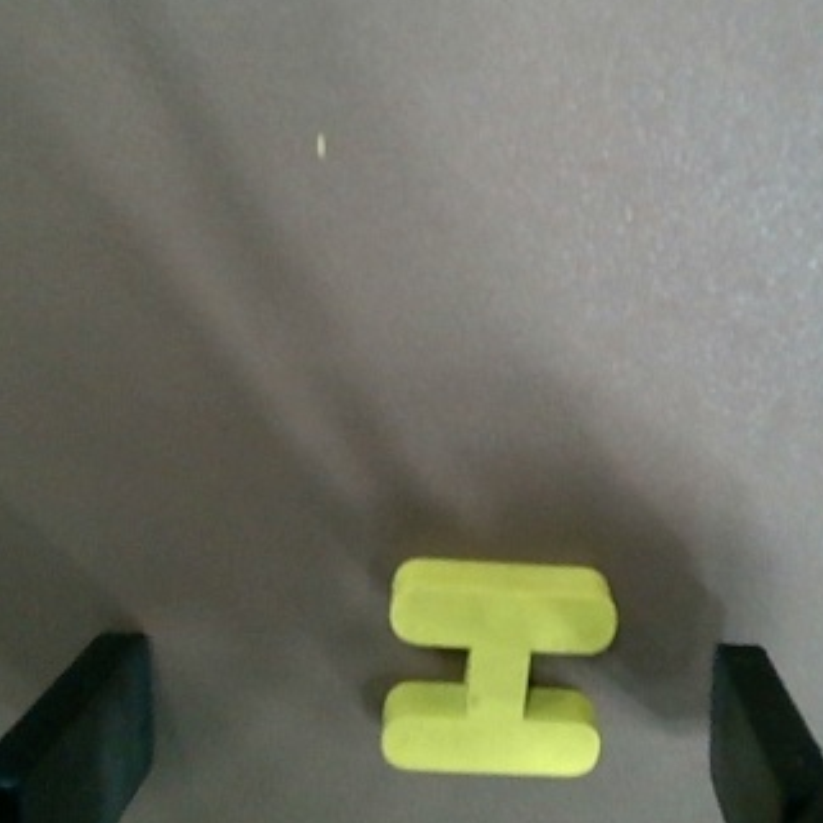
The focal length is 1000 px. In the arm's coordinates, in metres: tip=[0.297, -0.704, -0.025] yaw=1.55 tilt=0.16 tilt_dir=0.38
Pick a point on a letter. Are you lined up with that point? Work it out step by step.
Letter: pixel (496, 665)
Where the gripper would land: (435, 696)
Offset right in the picture ≈ 0.010 m
Offset up in the picture ≈ 0.020 m
Picture right, in the arm's axes = (cos(yaw), sin(yaw)) = (cos(1.55), sin(1.55)) = (0.021, 1.000)
Picture up, in the arm's axes = (-sin(yaw), cos(yaw)) = (-1.000, 0.021)
Move = offset right × picture right + offset up × picture up = 0.010 × (0.021, 1.000) + 0.020 × (-1.000, 0.021) = (-0.020, 0.010) m
Goal = tip + move = (0.297, -0.704) + (-0.020, 0.010) = (0.277, -0.694) m
Distance to move = √((-0.020)² + 0.010²) = 0.022 m
Lined up (within 0.02 m)? 0.022 ≥ 0.02, so no
